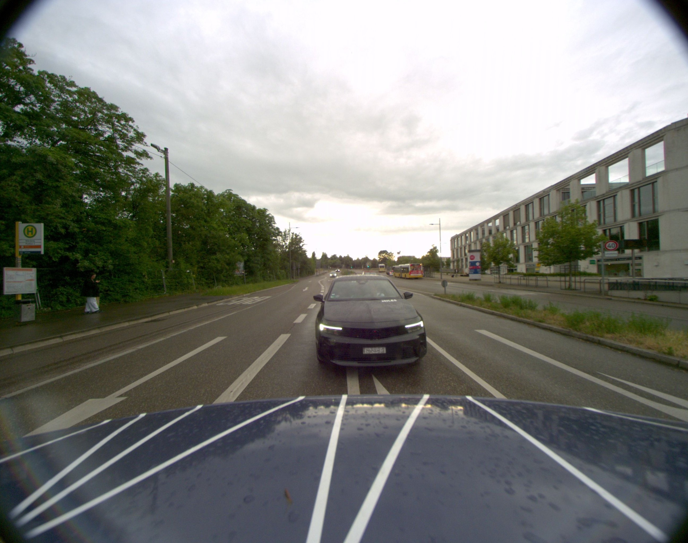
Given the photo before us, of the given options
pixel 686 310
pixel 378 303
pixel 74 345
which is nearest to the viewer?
pixel 378 303

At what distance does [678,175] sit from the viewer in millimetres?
23301

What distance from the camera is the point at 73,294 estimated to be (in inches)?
457

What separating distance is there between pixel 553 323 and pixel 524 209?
5231cm

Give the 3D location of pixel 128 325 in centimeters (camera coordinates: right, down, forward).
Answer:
(-772, 182, 862)

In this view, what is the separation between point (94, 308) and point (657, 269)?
4523 centimetres

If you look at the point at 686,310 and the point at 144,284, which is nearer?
the point at 686,310

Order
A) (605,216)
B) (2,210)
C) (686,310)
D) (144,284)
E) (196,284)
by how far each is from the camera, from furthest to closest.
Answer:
1. (605,216)
2. (196,284)
3. (144,284)
4. (686,310)
5. (2,210)

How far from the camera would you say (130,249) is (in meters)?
13.5

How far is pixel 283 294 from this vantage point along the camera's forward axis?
64.2ft

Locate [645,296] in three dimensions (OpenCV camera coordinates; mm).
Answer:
(15168, 1144, 12214)

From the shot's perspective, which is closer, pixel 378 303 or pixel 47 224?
pixel 378 303

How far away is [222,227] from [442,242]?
1302 inches

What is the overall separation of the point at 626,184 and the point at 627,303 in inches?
1080

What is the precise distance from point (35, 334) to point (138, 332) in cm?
249

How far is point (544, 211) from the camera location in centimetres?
4294

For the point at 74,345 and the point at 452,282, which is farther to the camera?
the point at 452,282

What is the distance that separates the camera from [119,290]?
1392 cm

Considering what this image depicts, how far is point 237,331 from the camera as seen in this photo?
7.42 meters

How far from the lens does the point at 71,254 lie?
11483mm

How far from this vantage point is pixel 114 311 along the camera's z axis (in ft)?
36.4

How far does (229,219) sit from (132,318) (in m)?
24.1

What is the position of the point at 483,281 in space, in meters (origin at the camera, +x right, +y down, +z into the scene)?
(16.66, 0.93, 29.13)
